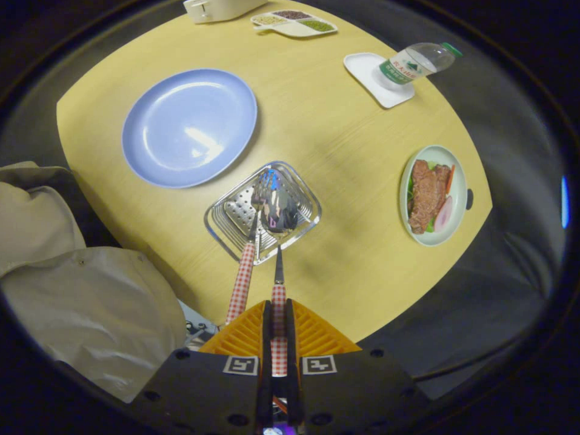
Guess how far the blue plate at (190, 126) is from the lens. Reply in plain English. The blue plate at (190, 126) has a depth from the camera of 23.8 cm.
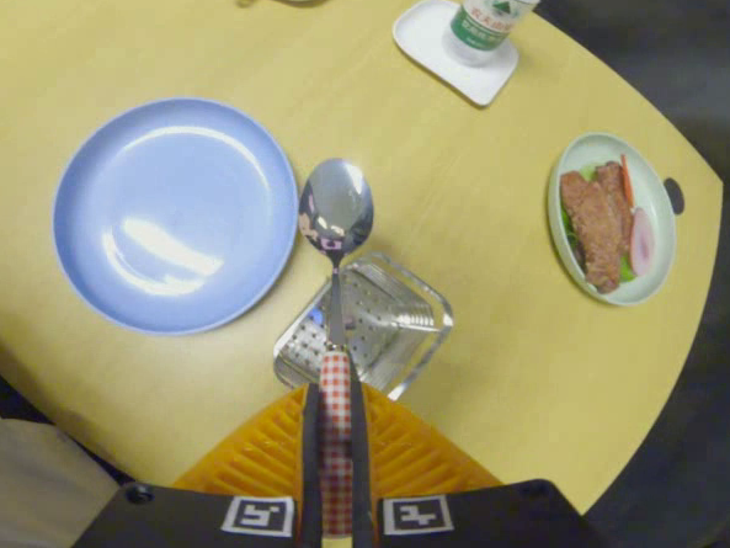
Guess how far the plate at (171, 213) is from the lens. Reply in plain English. The plate at (171, 213) has a depth from the camera of 30.6 cm.
